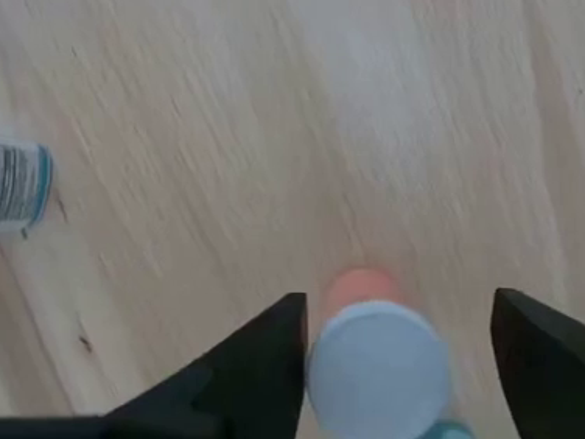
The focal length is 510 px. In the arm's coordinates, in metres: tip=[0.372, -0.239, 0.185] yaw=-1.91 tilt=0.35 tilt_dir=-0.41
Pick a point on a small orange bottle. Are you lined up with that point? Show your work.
Small orange bottle: pixel (375, 363)
Where the gripper would land: (401, 313)
Offset right in the picture ≈ -0.006 m
Offset up in the picture ≈ -0.012 m
Picture right, in the arm's axes = (cos(yaw), sin(yaw)) = (cos(-1.91), sin(-1.91)) = (-0.333, -0.943)
Picture up, in the arm's axes = (-sin(yaw), cos(yaw)) = (0.943, -0.333)
Move = offset right × picture right + offset up × picture up = -0.006 × (-0.333, -0.943) + (-0.012) × (0.943, -0.333) = (-0.009, 0.010) m
Target = tip + move = (0.372, -0.239) + (-0.009, 0.010) = (0.363, -0.229) m
Distance to move = √((-0.009)² + 0.010²) = 0.013 m
Lined up (within 0.02 m)? 0.013 < 0.02, so yes
